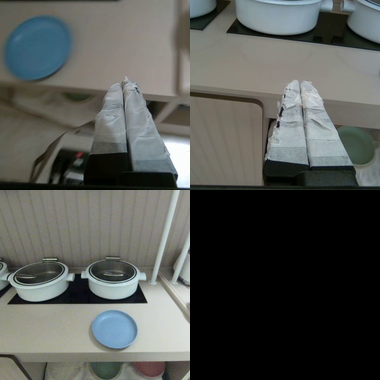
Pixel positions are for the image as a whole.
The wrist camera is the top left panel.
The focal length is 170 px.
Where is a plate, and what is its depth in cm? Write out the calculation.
Position in the image: (37, 46)
Opposite edges: (5, 65), (69, 30)
Size in the image = √((69 − 5)² + (65 − 30)²) = 73 px
Actual size ≈ 19.7 cm
Depth = focal length × actual size / size in the image = 170 × 19.7 / 73 = 45.9 cm
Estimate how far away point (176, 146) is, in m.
1.113
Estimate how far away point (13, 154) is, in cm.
131.8
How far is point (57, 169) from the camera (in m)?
1.043
